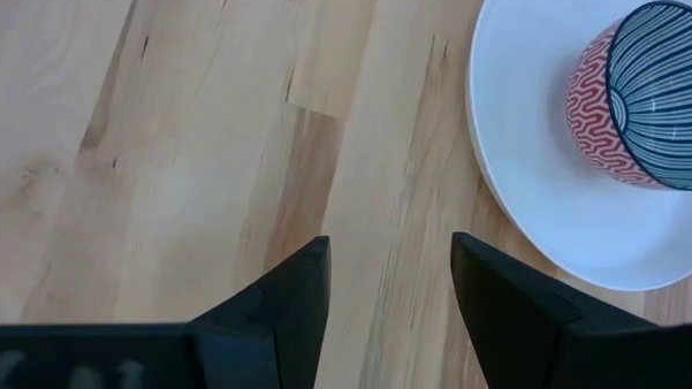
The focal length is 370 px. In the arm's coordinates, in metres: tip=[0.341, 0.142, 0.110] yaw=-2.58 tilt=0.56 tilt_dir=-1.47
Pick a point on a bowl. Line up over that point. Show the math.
Bowl: at (644, 82)
Where the gripper would land: (321, 246)
Gap right in the image ≈ 0.237 m
Gap up in the image ≈ 0.119 m
Image right, in the arm's axes = (cos(yaw), sin(yaw)) = (cos(-2.58), sin(-2.58)) = (-0.846, -0.533)
Image up, in the arm's axes = (-sin(yaw), cos(yaw)) = (0.533, -0.846)
Move = gap right × image right + gap up × image up = 0.237 × (-0.846, -0.533) + 0.119 × (0.533, -0.846) = (-0.137, -0.227) m
Goal = tip + move = (0.341, 0.142) + (-0.137, -0.227) = (0.204, -0.085) m
Length of the move = √((-0.137)² + (-0.227)²) = 0.265 m
Lined up to begin with (within 0.02 m)? 0.265 ≥ 0.02, so no
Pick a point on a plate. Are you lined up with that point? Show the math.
Plate: at (631, 237)
Where the gripper would land: (321, 246)
Gap right in the image ≈ 0.242 m
Gap up in the image ≈ 0.005 m
Image right, in the arm's axes = (cos(yaw), sin(yaw)) = (cos(-2.58), sin(-2.58)) = (-0.846, -0.533)
Image up, in the arm's axes = (-sin(yaw), cos(yaw)) = (0.533, -0.846)
Move = gap right × image right + gap up × image up = 0.242 × (-0.846, -0.533) + 0.005 × (0.533, -0.846) = (-0.202, -0.133) m
Goal = tip + move = (0.341, 0.142) + (-0.202, -0.133) = (0.139, 0.009) m
Length of the move = √((-0.202)² + (-0.133)²) = 0.242 m
Lined up (within 0.02 m)? 0.242 ≥ 0.02, so no
